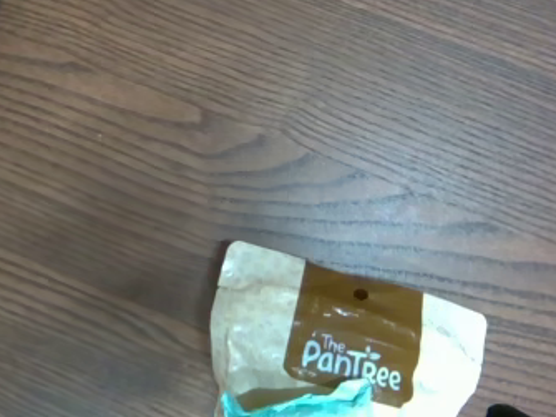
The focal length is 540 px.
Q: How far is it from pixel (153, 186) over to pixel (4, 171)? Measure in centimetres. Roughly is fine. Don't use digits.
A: nine centimetres
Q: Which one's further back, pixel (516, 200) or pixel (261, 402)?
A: pixel (516, 200)
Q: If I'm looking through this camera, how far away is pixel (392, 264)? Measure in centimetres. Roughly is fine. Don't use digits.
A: thirty-three centimetres
